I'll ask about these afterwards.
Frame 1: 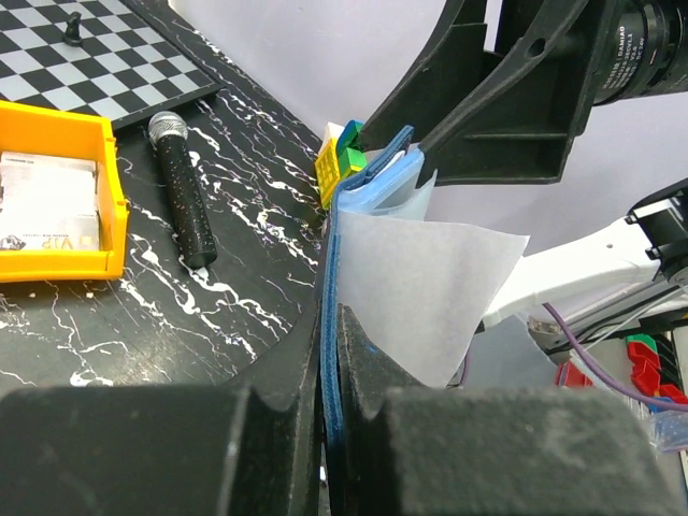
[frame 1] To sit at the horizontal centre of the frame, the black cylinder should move right.
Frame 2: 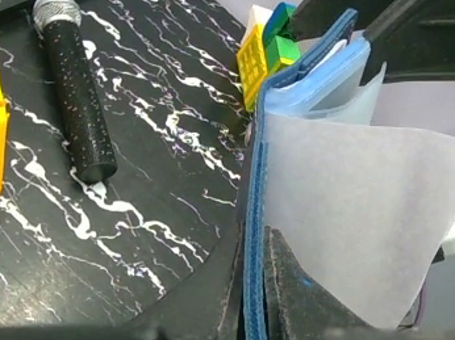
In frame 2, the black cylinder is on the left.
